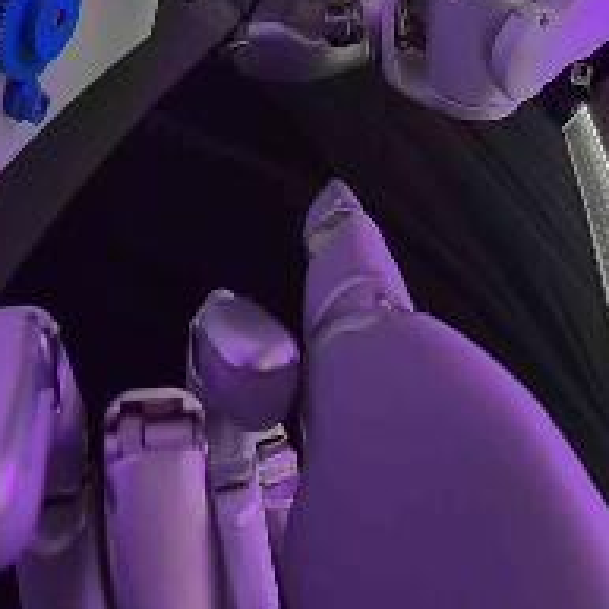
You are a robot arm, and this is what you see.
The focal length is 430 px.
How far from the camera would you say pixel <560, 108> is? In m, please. about 2.427 m
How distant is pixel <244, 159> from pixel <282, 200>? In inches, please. about 4.1 in
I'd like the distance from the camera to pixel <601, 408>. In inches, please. about 51.0 in
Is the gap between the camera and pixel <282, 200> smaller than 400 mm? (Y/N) N
